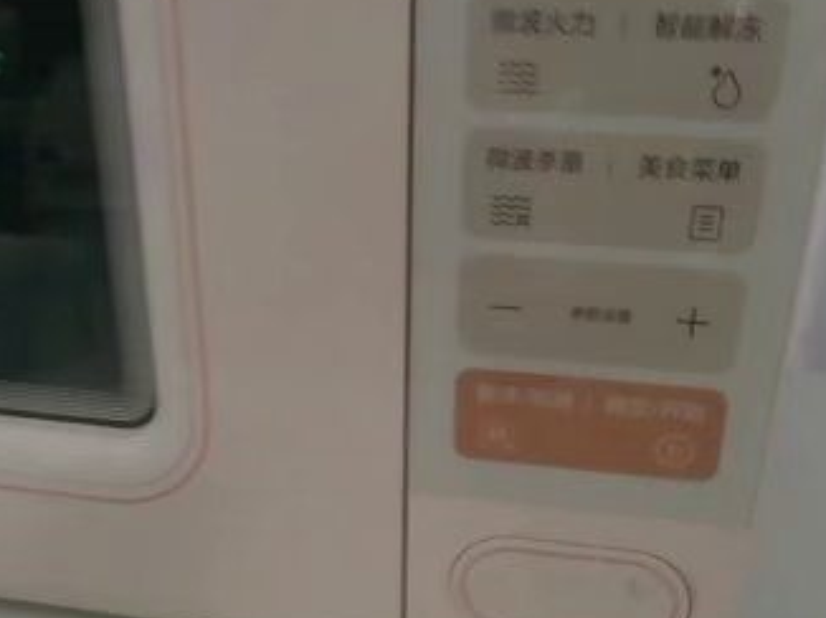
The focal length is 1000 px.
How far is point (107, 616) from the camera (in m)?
0.29
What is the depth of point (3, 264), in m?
0.24
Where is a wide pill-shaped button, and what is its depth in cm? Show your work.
Position in the image: (571, 591)
Endpoints: (451, 581), (690, 605)
Apparent span = sqrt((690 - 451)^2 + (605 - 581)^2) = 240 px
Real span ≈ 5.7 cm
Depth = focal length * real span / apparent span = 1000 * 5.7 / 240 = 23.8 cm
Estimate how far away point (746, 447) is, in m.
0.22
